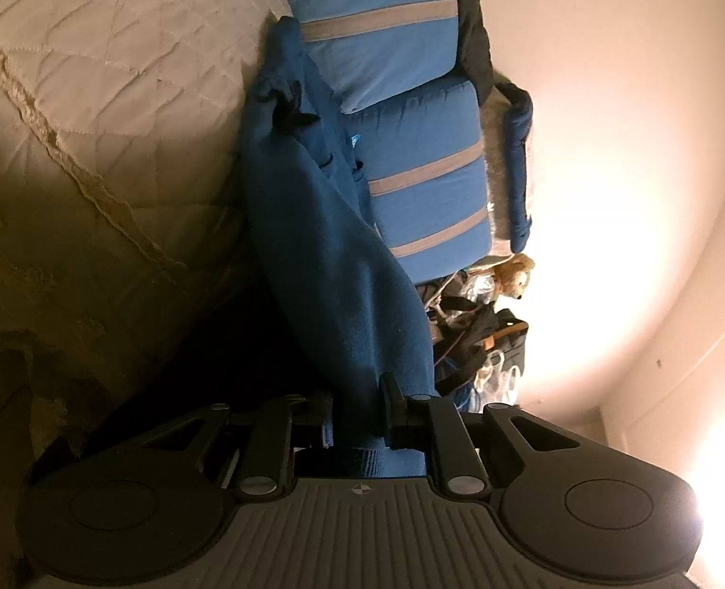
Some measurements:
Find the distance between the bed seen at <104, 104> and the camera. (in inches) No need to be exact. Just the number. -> 5
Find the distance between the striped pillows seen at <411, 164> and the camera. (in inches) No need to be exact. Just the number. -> 29
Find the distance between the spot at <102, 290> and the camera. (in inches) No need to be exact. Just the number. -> 5
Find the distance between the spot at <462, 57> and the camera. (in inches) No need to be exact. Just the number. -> 24
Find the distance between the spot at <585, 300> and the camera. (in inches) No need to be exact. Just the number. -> 71
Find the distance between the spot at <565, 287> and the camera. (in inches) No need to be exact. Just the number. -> 66
